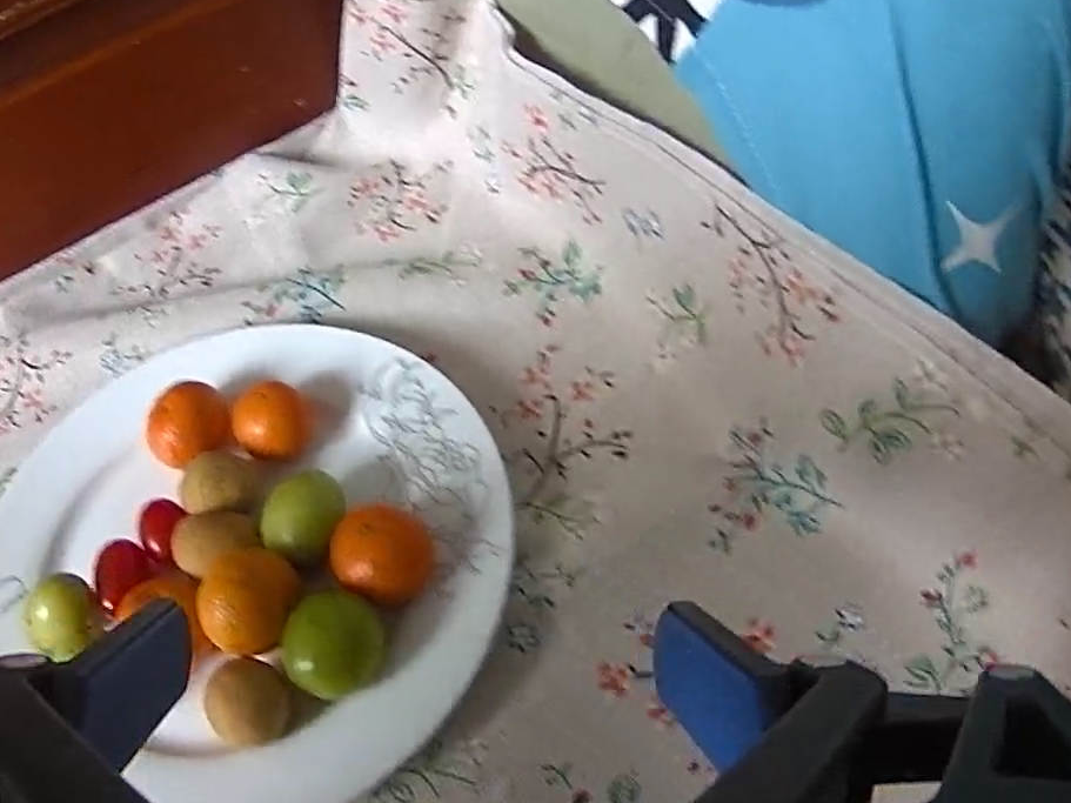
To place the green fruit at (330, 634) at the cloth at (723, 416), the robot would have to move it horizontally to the right in the image.
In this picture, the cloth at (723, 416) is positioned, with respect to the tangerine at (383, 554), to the right.
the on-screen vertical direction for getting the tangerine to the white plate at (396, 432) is up
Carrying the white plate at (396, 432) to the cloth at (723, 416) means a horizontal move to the right in the frame.
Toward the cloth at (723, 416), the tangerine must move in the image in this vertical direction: up.
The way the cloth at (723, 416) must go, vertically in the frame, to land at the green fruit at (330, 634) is down.
